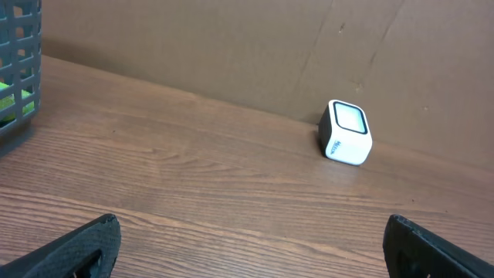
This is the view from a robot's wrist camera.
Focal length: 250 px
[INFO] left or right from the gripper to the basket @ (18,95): Left.
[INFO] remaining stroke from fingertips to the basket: 204 mm.
